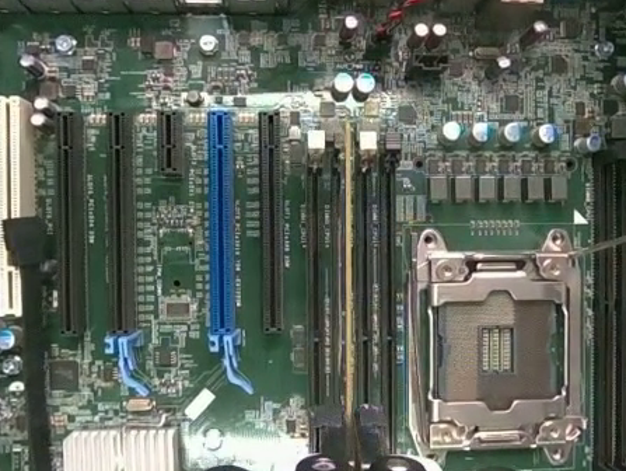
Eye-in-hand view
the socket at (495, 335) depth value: 23 centimetres
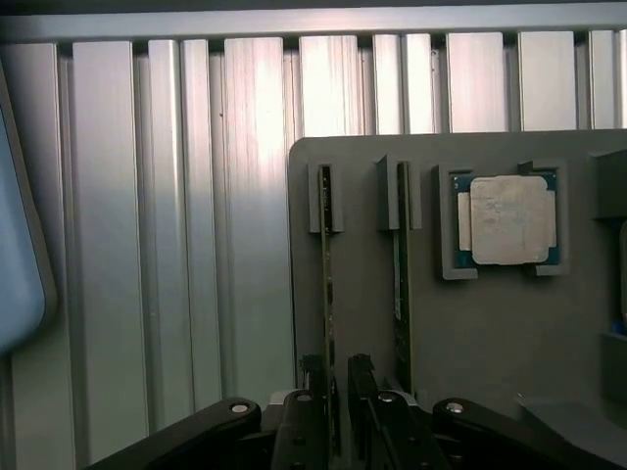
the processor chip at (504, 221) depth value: 19 centimetres
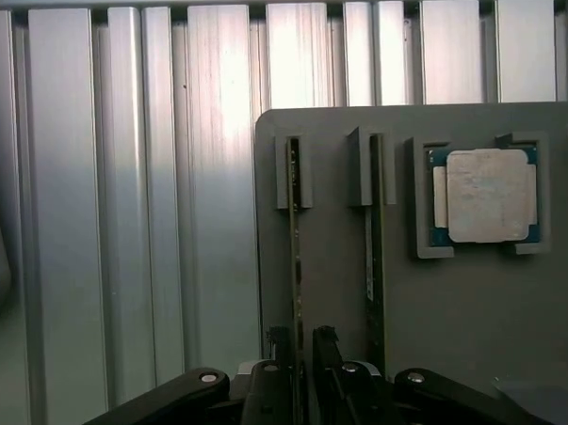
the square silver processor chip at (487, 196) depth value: 17 centimetres
